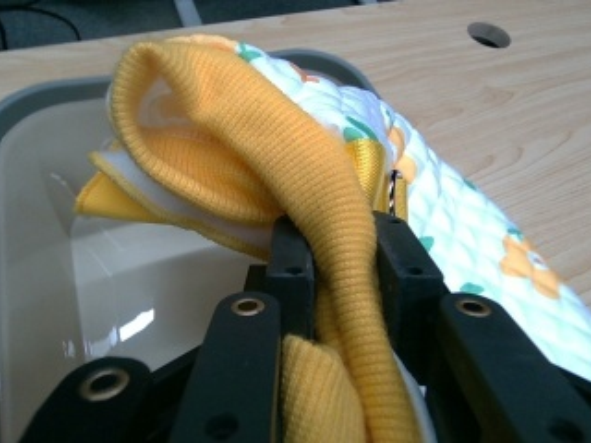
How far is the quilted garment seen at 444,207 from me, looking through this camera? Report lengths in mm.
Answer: 149 mm
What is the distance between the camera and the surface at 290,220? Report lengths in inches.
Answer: 4.1 in
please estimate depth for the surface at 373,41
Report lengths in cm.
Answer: 40.6 cm
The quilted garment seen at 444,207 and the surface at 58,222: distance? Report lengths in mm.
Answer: 208 mm
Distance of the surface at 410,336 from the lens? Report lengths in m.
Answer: 0.079 m
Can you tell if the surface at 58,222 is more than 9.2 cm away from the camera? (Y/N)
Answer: Y
